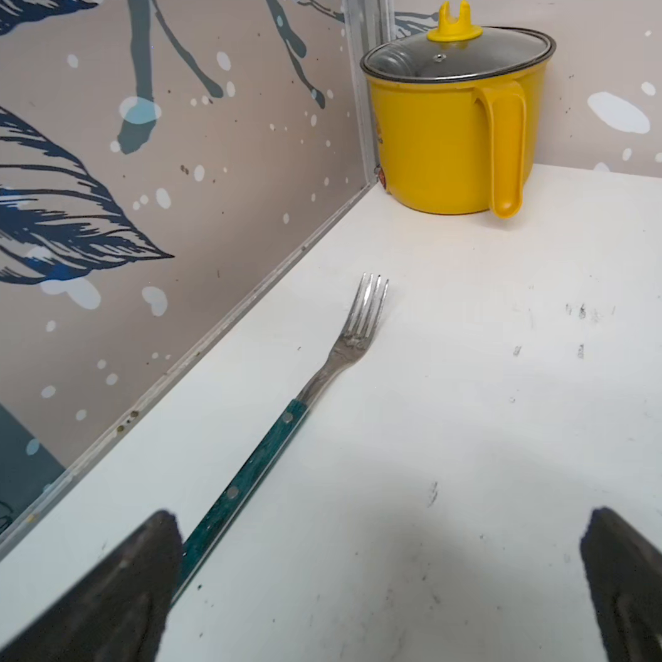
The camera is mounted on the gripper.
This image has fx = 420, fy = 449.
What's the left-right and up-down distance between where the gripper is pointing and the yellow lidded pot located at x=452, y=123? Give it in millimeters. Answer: 58 right and 45 up
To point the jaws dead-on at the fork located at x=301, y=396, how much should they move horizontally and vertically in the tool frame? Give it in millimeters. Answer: 48 left and 87 down
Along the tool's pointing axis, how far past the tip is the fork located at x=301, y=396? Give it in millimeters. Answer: 145
